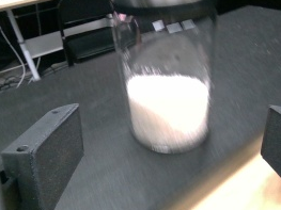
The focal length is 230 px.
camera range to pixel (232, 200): 31.1 centimeters
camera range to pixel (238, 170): 34.8 centimeters
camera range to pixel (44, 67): 206.7 centimeters
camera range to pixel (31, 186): 6.7 centimeters
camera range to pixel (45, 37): 176.7 centimeters
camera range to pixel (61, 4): 116.1 centimeters
